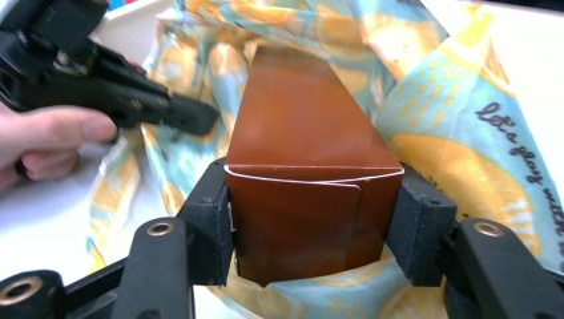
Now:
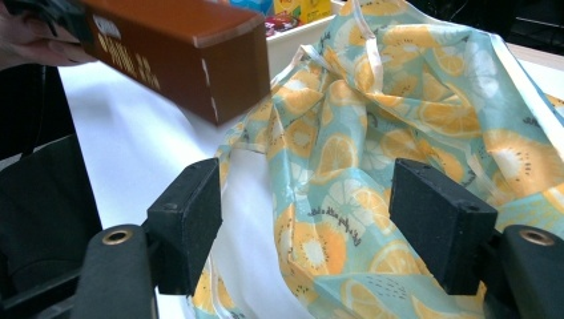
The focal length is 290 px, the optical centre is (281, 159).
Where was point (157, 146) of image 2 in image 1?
hidden
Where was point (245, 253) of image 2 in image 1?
hidden
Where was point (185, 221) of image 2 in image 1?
on the gripper
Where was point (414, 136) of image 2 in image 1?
hidden
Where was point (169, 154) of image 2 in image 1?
hidden
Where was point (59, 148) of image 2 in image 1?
out of view
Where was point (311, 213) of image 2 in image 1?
hidden
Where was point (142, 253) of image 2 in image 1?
on the gripper
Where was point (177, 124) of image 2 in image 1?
hidden
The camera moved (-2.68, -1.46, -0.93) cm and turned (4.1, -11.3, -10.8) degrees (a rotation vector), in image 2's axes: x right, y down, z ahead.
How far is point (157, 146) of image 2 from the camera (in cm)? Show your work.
Match in image 1: hidden, so can't triangulate
Depth ≈ 31.3 cm
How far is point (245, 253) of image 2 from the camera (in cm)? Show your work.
Match in image 1: hidden, so can't triangulate
Depth ≈ 21.6 cm
